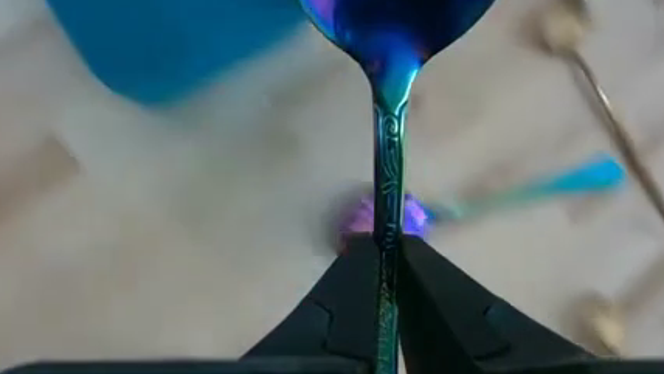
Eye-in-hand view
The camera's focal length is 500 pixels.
Question: Report the depth value at the spot at (224, 36). In m, please. Number only.
Answer: 0.270

Question: distance camera the spot at (607, 3)
In m, please. Number only.
Answer: 0.331

Question: Could you estimate how far the spot at (425, 87) is from the camera? In m, please. Number only.
Answer: 0.295

Question: How distant is the spot at (661, 61) from the spot at (531, 163)? In m, please. Number only.
Answer: 0.132

Question: distance the spot at (224, 36) and the spot at (607, 3)
In m, please. Number only.
Answer: 0.257

Question: Estimate the camera's range to the spot at (661, 61). In m, please. Number only.
Answer: 0.339

